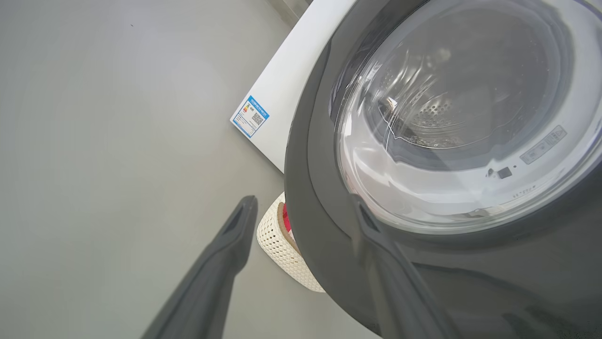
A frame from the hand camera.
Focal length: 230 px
Depth estimate for the spot at (320, 321), please.
(A) 0.565 metres
(B) 0.325 metres
-> A
distance from camera to the spot at (290, 303)?
(A) 0.060 metres
(B) 0.539 metres
(C) 0.125 metres
(D) 0.259 metres
-> B
Kindly provide the distance between the spot at (266, 320) and the spot at (197, 242).
(A) 0.627 metres
(B) 1.040 metres
(C) 0.377 metres
(D) 0.227 metres
-> D
Checking: how far is the spot at (171, 279) from the spot at (311, 316)?
(A) 0.338 metres
(B) 0.233 metres
-> A
At what distance from the camera does the spot at (197, 242) appear?
(A) 0.348 metres
(B) 0.489 metres
-> B
